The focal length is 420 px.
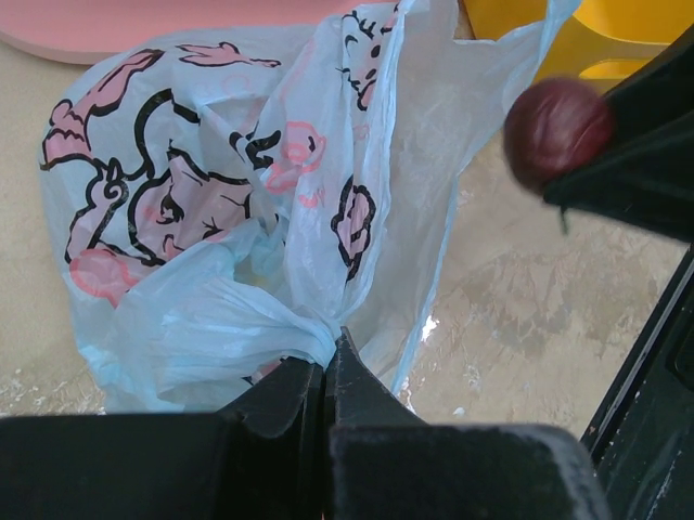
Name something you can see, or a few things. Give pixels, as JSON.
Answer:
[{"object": "light-blue bag", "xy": [217, 217]}]

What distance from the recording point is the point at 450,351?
364mm

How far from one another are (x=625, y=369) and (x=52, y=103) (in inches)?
21.64

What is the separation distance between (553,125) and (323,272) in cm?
14.5

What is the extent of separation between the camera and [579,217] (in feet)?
1.425

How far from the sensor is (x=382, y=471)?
1.23 inches

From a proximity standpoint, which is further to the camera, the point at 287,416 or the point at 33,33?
the point at 33,33

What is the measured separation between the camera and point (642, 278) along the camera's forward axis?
440 mm

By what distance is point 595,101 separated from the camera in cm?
21.3

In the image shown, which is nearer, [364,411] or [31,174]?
[364,411]

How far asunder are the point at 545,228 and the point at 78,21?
436 mm

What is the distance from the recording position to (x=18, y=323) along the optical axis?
28.4 centimetres

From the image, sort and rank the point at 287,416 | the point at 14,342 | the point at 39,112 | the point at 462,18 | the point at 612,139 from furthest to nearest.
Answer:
the point at 462,18, the point at 39,112, the point at 14,342, the point at 612,139, the point at 287,416

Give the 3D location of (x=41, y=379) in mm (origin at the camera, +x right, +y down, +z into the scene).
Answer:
(-209, 78, 280)

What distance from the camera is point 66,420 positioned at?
3.4cm

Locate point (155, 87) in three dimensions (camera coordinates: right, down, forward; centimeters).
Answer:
(-9.4, -8.4, 19.9)

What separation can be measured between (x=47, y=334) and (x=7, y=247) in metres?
0.068

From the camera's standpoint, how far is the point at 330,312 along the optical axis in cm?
14.4
